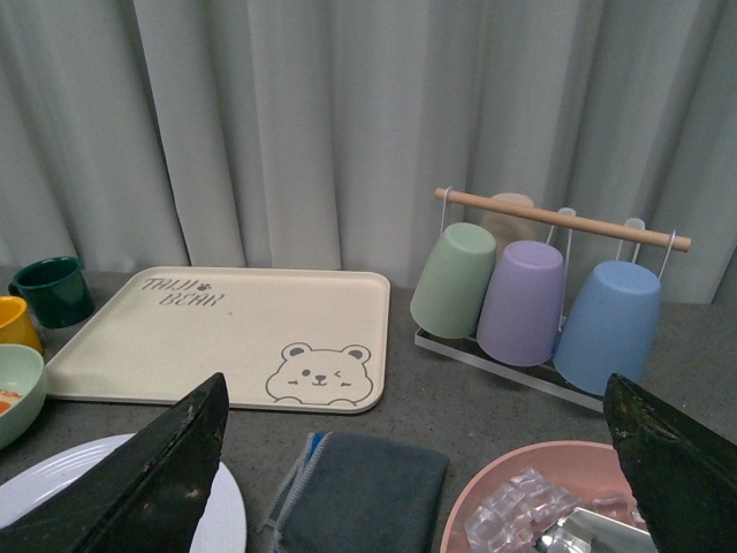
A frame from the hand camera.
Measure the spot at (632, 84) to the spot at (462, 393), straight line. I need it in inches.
About 16.1 in.
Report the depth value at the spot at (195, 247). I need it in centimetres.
About 67.2 cm.
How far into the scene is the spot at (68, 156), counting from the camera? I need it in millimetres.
About 631 mm.
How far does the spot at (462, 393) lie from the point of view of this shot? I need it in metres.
About 0.492 m.
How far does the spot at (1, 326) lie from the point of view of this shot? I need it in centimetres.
About 49.6 cm.
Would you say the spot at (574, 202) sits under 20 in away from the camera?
No.
